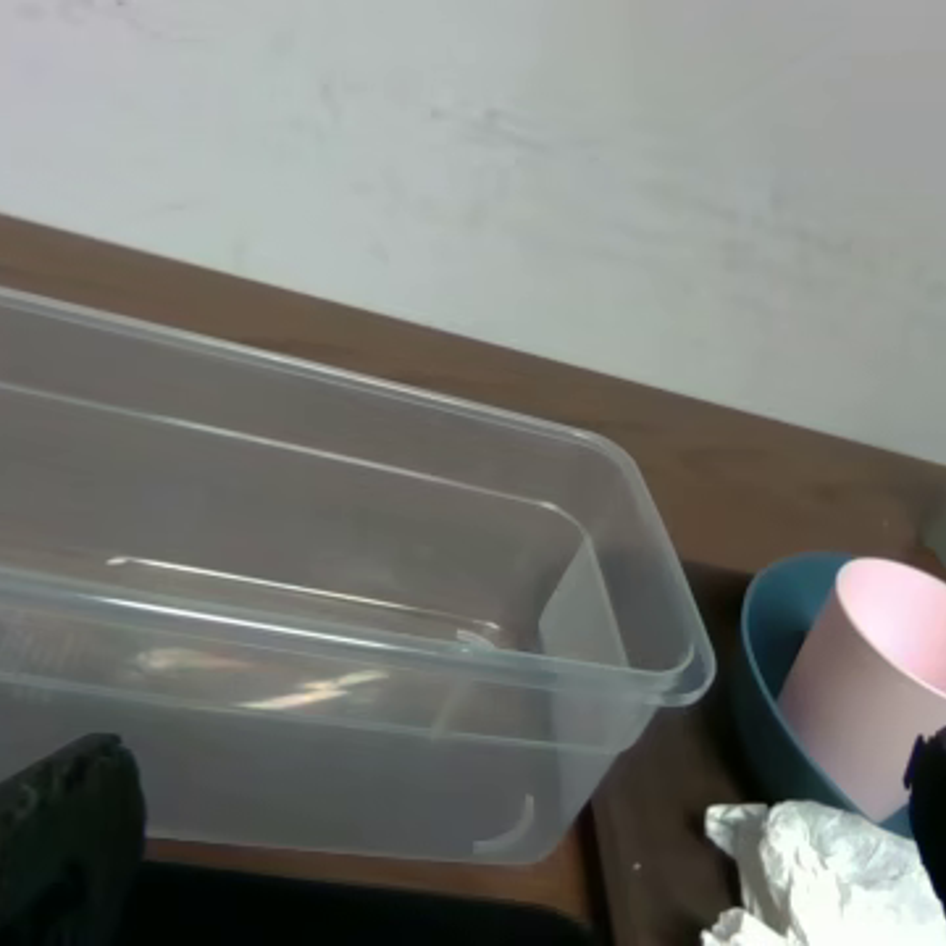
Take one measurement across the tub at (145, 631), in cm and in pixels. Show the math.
Real size ≈ 15.1 cm
Edges: (158, 838), (204, 338)
Size in pixels = √((204 - 158)² + (838 - 338)²) = 502 px
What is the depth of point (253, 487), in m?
0.309
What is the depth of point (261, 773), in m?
0.227
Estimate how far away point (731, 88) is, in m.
0.534
